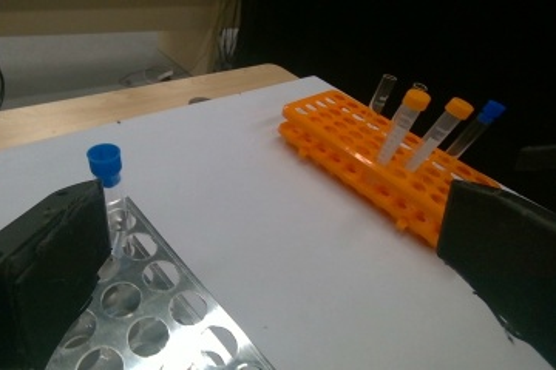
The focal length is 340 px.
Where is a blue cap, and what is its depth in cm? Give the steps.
Location: (104, 158)
Opposite edges: (102, 143), (107, 186)
Size in pixels = √((107 − 102)² + (186 − 143)²) = 43 px
Physical size ≈ 2.2 cm
Depth = focal length × physical size ÷ size in pixels = 340 × 2.2 ÷ 43 = 17.4 cm
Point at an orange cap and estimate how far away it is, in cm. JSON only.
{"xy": [459, 108], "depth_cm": 30.7}
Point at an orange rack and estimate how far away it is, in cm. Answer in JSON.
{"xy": [334, 130], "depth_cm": 39.7}
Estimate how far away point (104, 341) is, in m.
0.148
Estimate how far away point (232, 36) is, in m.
1.777
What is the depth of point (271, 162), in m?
0.402
